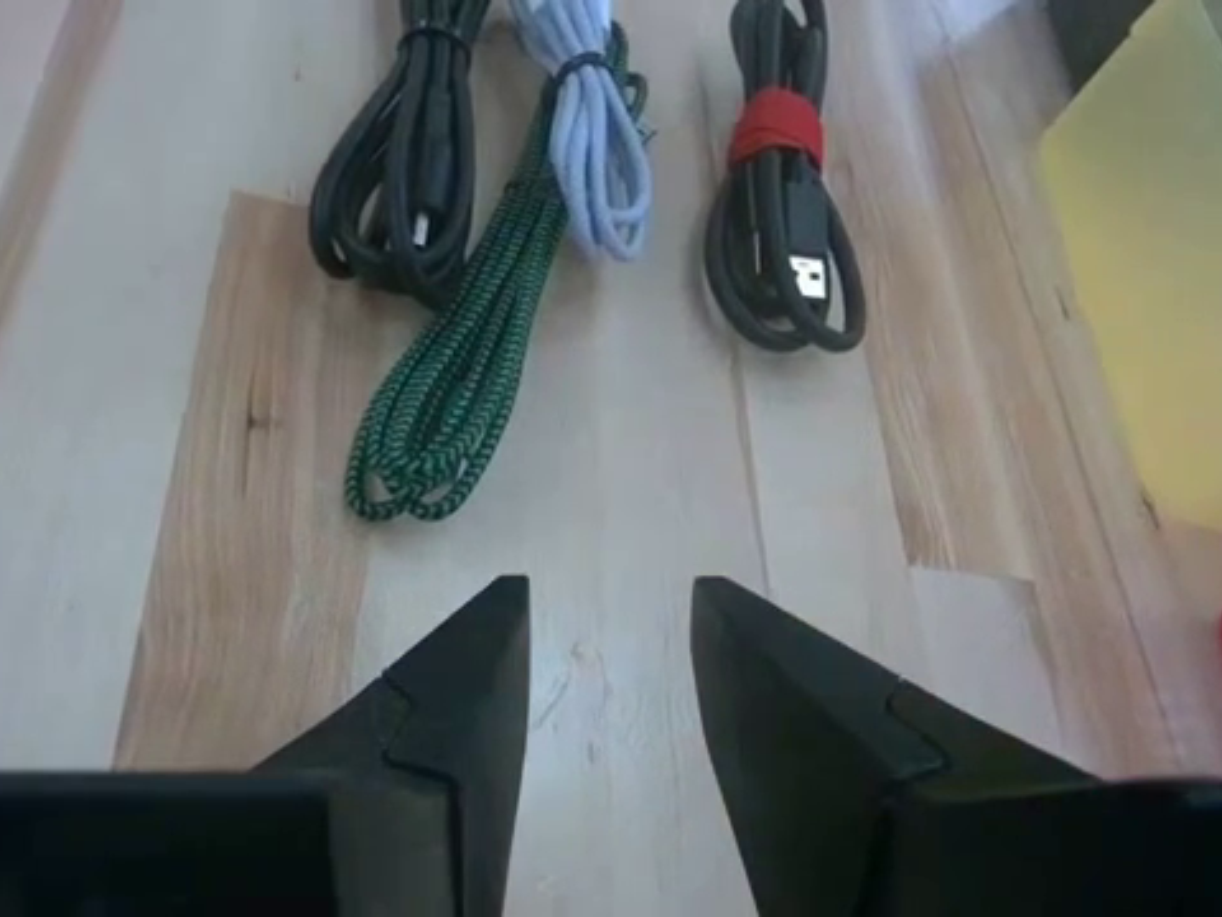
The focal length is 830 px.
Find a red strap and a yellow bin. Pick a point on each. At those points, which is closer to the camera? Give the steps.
Red strap: at (777, 126), depth ≈ 23.3 cm
Yellow bin: at (1197, 141), depth ≈ 25.7 cm
Compare the depths: 23.3 < 25.7
Answer: red strap
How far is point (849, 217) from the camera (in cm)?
26.8
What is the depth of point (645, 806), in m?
0.166
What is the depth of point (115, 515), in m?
0.155
